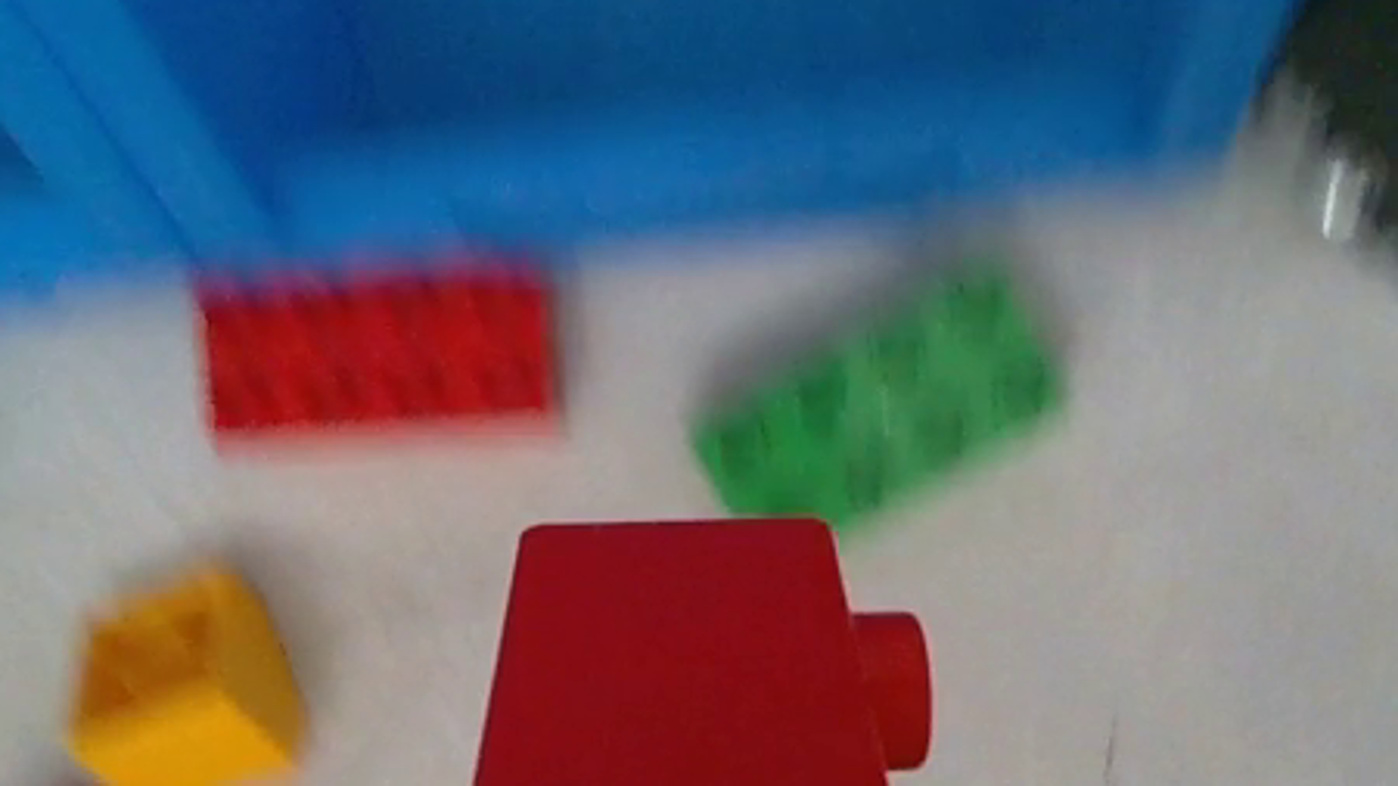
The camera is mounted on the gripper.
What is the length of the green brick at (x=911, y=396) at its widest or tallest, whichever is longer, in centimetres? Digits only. 6.2
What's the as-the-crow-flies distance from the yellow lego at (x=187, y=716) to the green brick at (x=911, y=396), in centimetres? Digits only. 14.0
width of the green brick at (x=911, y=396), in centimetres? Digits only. 2.9
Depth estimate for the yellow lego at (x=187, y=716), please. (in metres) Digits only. 0.215
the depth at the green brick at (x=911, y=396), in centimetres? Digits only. 21.6
